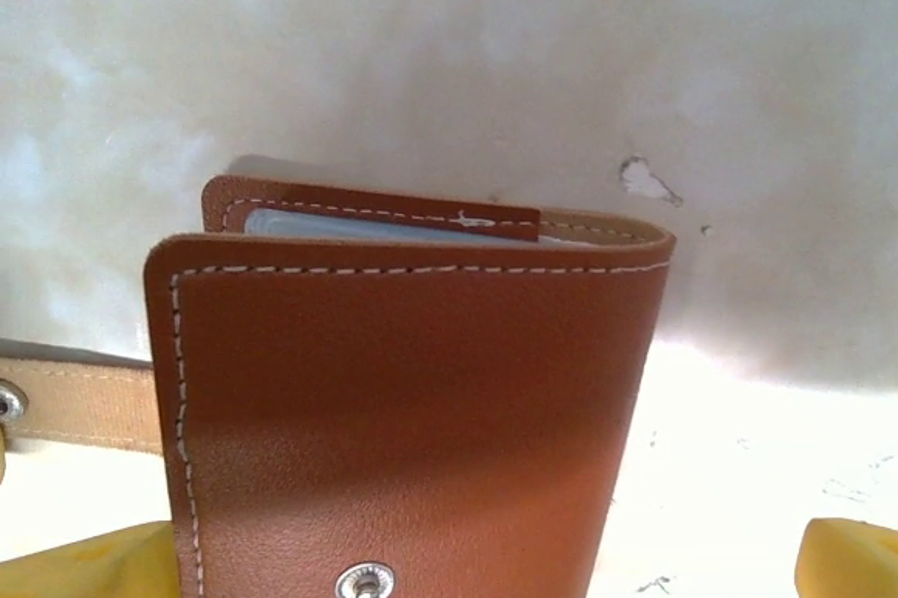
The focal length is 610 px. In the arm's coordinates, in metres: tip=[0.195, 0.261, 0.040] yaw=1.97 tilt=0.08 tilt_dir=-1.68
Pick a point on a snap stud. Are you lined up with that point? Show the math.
Snap stud: at (367, 583)
Spot straight below the gripper: (499, 549)
Offset right in the image ≈ -0.019 m
Offset up in the image ≈ -0.002 m
Image right, in the arm's axes = (cos(yaw), sin(yaw)) = (cos(1.97), sin(1.97)) = (-0.389, 0.921)
Image up, in the arm's axes = (-sin(yaw), cos(yaw)) = (-0.921, -0.389)
Move = offset right · image right + offset up · image up = -0.019 · (-0.389, 0.921) + (-0.002) · (-0.921, -0.389) = (0.009, -0.017) m
Target = tip + move = (0.195, 0.261) + (0.009, -0.017) = (0.204, 0.244) m
Distance to move = √(0.009² + (-0.017)²) = 0.019 m
Lined up (within 0.02 m)? 0.019 < 0.02, so yes
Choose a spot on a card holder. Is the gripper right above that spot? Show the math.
Card holder: at (420, 454)
Spot straight below the gripper: (499, 549)
Offset right in the image ≈ -0.010 m
Offset up in the image ≈ 0.020 m
Image right, in the arm's axes = (cos(yaw), sin(yaw)) = (cos(1.97), sin(1.97)) = (-0.389, 0.921)
Image up, in the arm's axes = (-sin(yaw), cos(yaw)) = (-0.921, -0.389)
Move = offset right · image right + offset up · image up = -0.010 · (-0.389, 0.921) + 0.020 · (-0.921, -0.389) = (-0.015, -0.017) m
Target = tip + move = (0.195, 0.261) + (-0.015, -0.017) = (0.180, 0.244) m
Distance to move = √((-0.015)² + (-0.017)²) = 0.023 m
Lined up (within 0.02 m)? 0.023 ≥ 0.02, so no
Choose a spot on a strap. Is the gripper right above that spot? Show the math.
Strap: at (78, 397)
Spot straight below the gripper: (499, 549)
Offset right in the image ≈ -0.089 m
Offset up in the image ≈ 0.005 m
Image right, in the arm's axes = (cos(yaw), sin(yaw)) = (cos(1.97), sin(1.97)) = (-0.389, 0.921)
Image up, in the arm's axes = (-sin(yaw), cos(yaw)) = (-0.921, -0.389)
Move = offset right · image right + offset up · image up = -0.089 · (-0.389, 0.921) + 0.005 · (-0.921, -0.389) = (0.030, -0.084) m
Target = tip + move = (0.195, 0.261) + (0.030, -0.084) = (0.225, 0.177) m
Distance to move = √(0.030² + (-0.084)²) = 0.089 m
Lined up (within 0.02 m)? 0.089 ≥ 0.02, so no
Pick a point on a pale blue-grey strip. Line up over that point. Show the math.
Pale blue-grey strip: at (358, 223)
Spot straight below the gripper: (499, 549)
Offset right in the image ≈ -0.025 m
Offset up in the image ≈ 0.043 m
Image right, in the arm's axes = (cos(yaw), sin(yaw)) = (cos(1.97), sin(1.97)) = (-0.389, 0.921)
Image up, in the arm's axes = (-sin(yaw), cos(yaw)) = (-0.921, -0.389)
Move = offset right · image right + offset up · image up = -0.025 · (-0.389, 0.921) + 0.043 · (-0.921, -0.389) = (-0.030, -0.040) m
Target = tip + move = (0.195, 0.261) + (-0.030, -0.040) = (0.165, 0.221) m
Distance to move = √((-0.030)² + (-0.040)²) = 0.050 m
Lined up already (within 0.02 m)? 0.050 ≥ 0.02, so no
